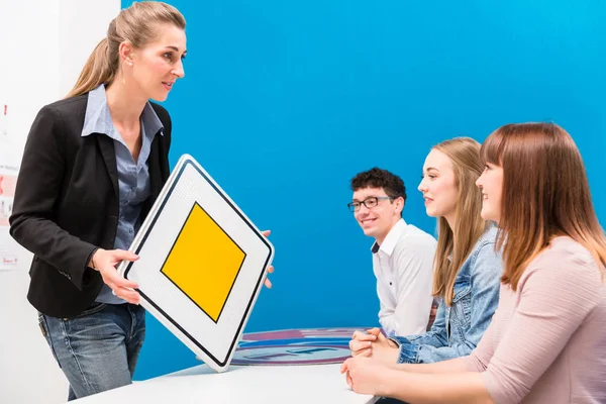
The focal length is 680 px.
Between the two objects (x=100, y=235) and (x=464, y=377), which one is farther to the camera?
(x=100, y=235)

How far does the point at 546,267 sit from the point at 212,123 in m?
2.42

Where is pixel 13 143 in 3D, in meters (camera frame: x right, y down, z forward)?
(-1.30, -0.26, 3.03)

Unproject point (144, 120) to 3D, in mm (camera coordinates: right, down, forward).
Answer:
(-438, -225, 1873)

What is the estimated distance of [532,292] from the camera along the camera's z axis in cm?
118

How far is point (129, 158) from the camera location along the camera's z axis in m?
1.76

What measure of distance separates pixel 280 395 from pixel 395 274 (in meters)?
1.34

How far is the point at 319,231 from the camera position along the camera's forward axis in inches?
126

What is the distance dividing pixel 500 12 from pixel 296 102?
1011 millimetres

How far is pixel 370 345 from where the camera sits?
1.68 m

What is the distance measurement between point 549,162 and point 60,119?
1.12 metres

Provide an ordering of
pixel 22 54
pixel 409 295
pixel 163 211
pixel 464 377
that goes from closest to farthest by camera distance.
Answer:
pixel 464 377 < pixel 163 211 < pixel 409 295 < pixel 22 54

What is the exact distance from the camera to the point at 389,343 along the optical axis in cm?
173

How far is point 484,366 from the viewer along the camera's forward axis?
1.45m

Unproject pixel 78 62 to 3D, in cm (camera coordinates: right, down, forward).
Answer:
(-114, -71, 342)

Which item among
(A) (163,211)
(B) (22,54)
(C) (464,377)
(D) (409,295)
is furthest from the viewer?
(B) (22,54)

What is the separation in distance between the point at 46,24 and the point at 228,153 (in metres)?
1.08

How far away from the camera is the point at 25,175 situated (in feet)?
5.29

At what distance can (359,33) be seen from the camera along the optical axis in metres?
3.18

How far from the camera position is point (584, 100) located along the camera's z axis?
287 cm

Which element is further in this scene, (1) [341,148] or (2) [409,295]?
(1) [341,148]

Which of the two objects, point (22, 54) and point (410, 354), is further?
point (22, 54)

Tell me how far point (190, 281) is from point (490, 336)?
0.73 m
